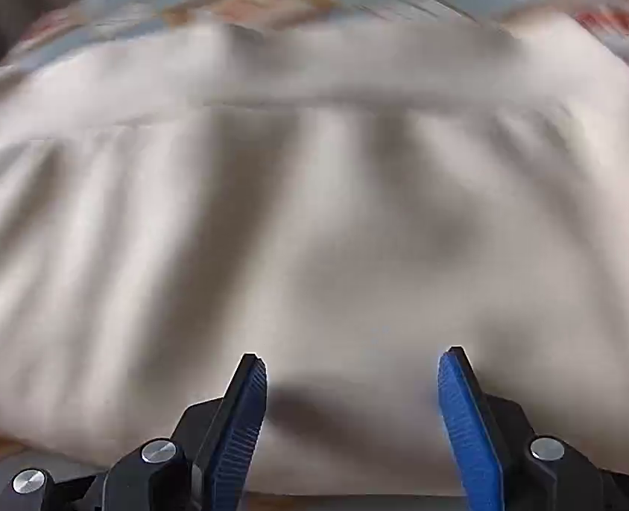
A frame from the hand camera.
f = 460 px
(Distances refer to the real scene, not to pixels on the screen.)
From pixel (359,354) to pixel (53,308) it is 13 cm.
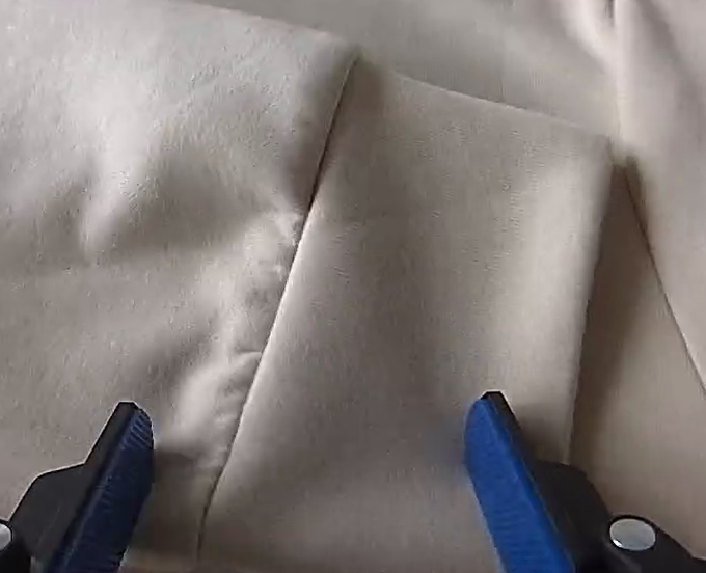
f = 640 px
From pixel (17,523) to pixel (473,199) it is 11 cm.
